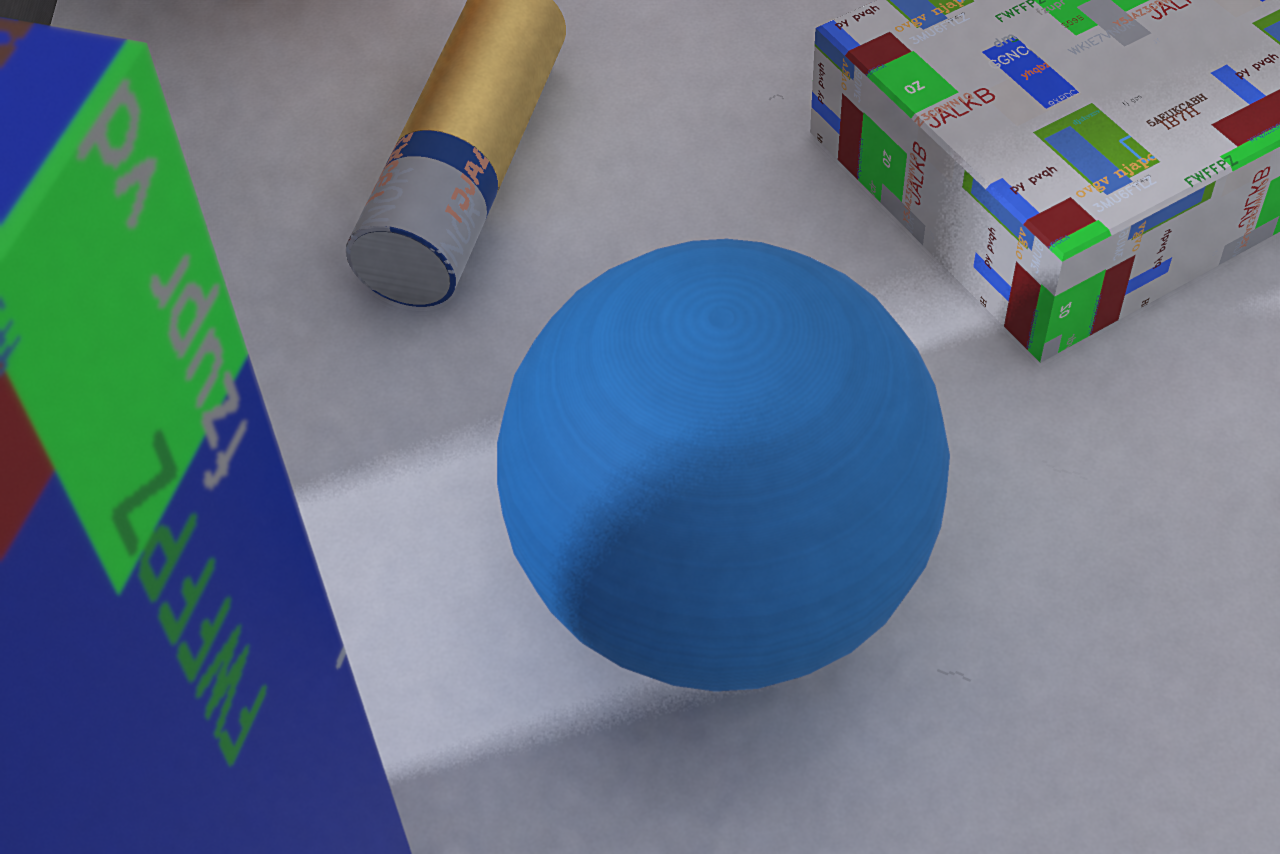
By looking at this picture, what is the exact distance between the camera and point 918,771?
0.28 m

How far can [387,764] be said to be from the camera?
280mm

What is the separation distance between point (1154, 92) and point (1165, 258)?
30 mm

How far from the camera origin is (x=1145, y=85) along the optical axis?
32.4 cm

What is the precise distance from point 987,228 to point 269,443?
19.0 centimetres

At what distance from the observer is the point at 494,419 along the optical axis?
31.9 cm

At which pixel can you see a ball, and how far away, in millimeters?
(722,465), 237 millimeters

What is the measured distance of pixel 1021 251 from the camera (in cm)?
31.0

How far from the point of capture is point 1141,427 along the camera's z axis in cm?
31.3

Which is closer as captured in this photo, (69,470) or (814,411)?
(69,470)

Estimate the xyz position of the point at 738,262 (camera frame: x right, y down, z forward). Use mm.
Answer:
(14, -23, 253)

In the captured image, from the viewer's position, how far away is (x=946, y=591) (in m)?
0.29

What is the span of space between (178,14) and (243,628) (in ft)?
0.86

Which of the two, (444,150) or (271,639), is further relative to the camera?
(444,150)

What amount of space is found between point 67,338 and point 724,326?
0.13m

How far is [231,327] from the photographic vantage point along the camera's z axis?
5.61 inches

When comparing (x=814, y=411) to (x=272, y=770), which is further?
(x=814, y=411)

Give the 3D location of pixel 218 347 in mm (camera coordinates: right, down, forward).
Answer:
(-33, -6, 141)
